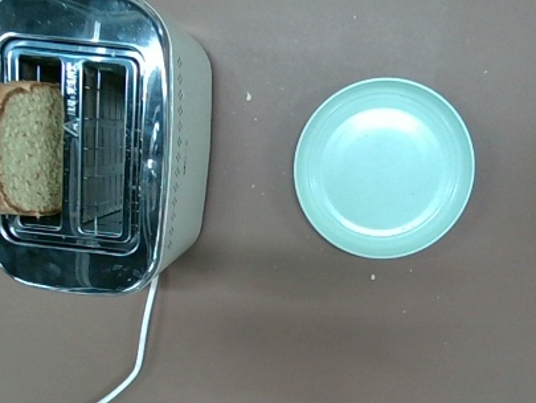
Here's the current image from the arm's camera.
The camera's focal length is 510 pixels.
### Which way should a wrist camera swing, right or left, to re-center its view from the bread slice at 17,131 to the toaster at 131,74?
Right

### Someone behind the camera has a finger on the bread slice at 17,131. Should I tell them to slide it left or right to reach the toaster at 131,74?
Right

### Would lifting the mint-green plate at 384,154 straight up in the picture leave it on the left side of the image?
No

